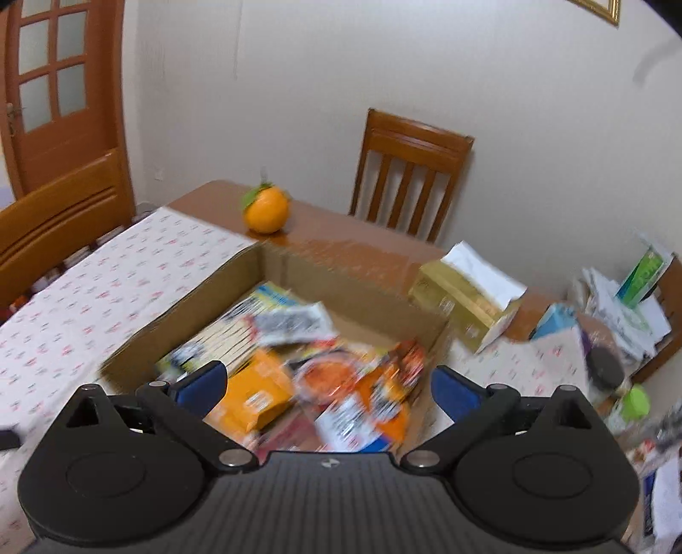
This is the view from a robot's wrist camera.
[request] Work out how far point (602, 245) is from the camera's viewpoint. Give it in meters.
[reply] About 0.904 m.
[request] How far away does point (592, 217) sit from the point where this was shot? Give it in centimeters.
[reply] About 87.4 cm.
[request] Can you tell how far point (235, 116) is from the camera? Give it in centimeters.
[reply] About 126.5 cm.
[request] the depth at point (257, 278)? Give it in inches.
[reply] About 16.0 in.
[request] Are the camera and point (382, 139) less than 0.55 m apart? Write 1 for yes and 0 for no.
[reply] 0
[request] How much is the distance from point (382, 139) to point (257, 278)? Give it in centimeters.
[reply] About 85.3 cm.
